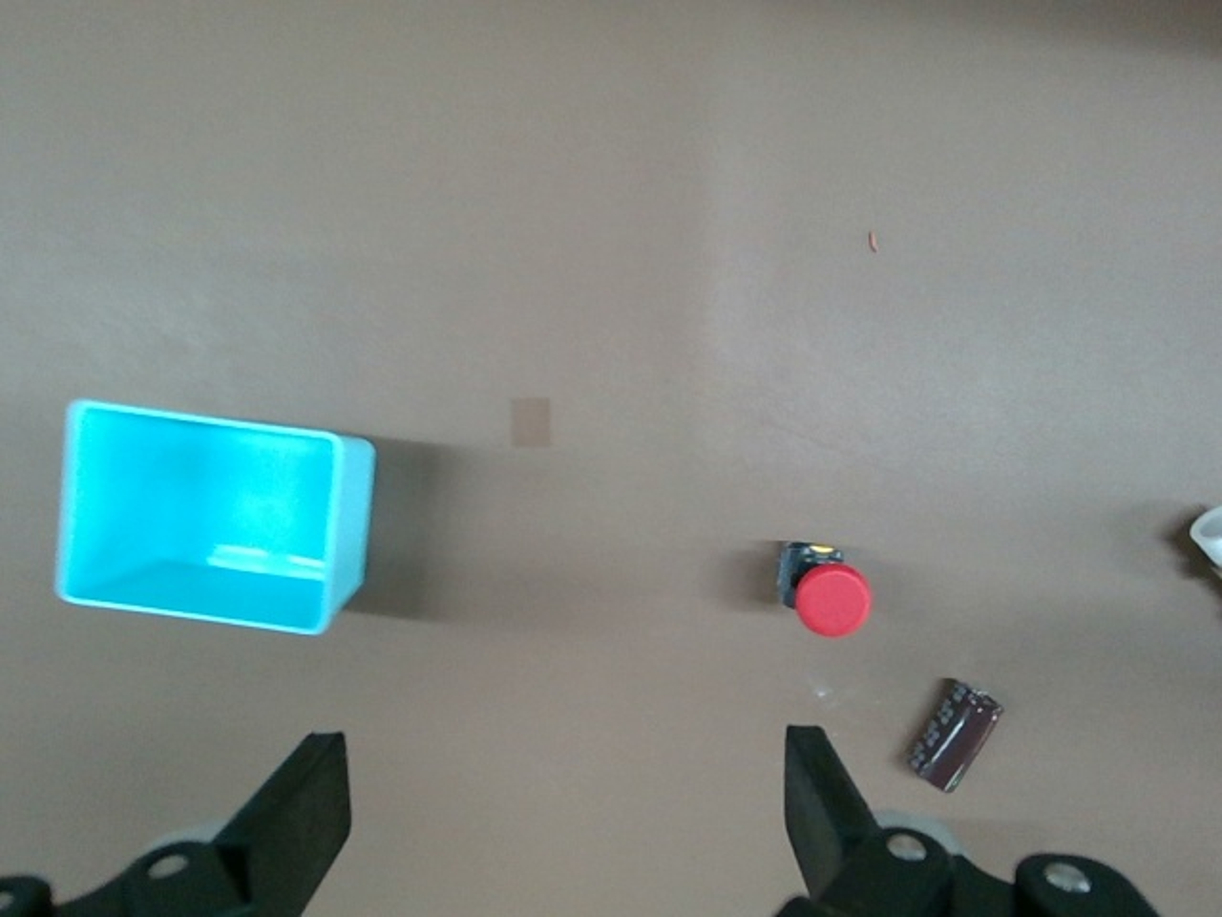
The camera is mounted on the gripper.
[request] How wide is the red button, for grasping purposes? Tell me briefly.
[reply] Around 3.7 cm across.
